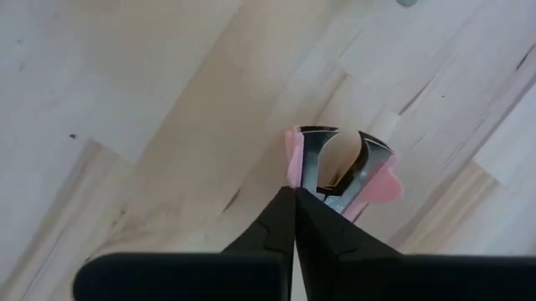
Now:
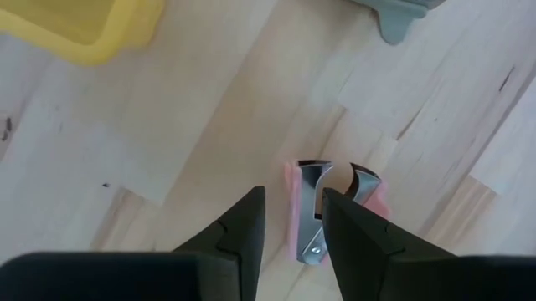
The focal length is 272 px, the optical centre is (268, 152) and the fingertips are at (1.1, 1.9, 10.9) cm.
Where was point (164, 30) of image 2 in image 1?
out of view
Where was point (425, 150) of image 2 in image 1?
[429, 129]
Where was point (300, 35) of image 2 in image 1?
out of view
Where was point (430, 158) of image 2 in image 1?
[434, 138]
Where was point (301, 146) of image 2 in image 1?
[296, 111]
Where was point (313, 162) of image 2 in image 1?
[318, 128]
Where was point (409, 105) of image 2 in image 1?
[417, 77]
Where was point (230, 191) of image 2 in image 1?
[218, 152]
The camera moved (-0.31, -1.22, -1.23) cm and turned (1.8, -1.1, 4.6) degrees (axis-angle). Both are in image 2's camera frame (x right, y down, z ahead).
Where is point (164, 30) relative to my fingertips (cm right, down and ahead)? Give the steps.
Same point in image 1: out of view, so can't triangulate
Depth: about 11.7 cm
Right of the camera = (x - centre x) * depth / focal length = (164 - 268) * 11.7 / 272 = -4.5 cm
Down from the camera = (y - centre y) * depth / focal length = (30 - 152) * 11.7 / 272 = -5.2 cm
From the fingertips = (right, down, depth) - fingertips = (-4.5, -5.2, 11.7) - (1.1, 1.9, 10.9) = (-5.6, -7.1, 0.8) cm
Between the fingers? no
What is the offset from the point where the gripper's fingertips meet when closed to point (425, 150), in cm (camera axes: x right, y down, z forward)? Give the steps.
Same point in image 1: (429, 129)
Lens distortion: small
With the camera's turn undone = (429, 129) rotated by (-1.8, 1.1, -4.6) degrees = (434, 124)
Disparity in y = 124 - 150 = -26 px
Pixels from centre = 124 - 152 = -28 px
Depth = (focal length * move down - pixels from centre * move ahead) / disparity = (272 * (-1.22) - (-28) * (-1.23)) / (-26) = (-331.84 - 34.44) / (-26) = -366.28 / (-26) = 14.1 cm
Right of the camera = (x - centre x) * depth / focal length = (425 - 268) * 14.1 / 272 = 8.1 cm
Down from the camera = (y - centre y) * depth / focal length = (150 - 152) * 14.1 / 272 = -0.1 cm
From the fingertips = (right, down, depth) - fingertips = (8.1, -0.1, 14.1) - (1.1, 1.9, 10.9) = (7.0, -2.0, 3.2) cm
Between the fingers? no
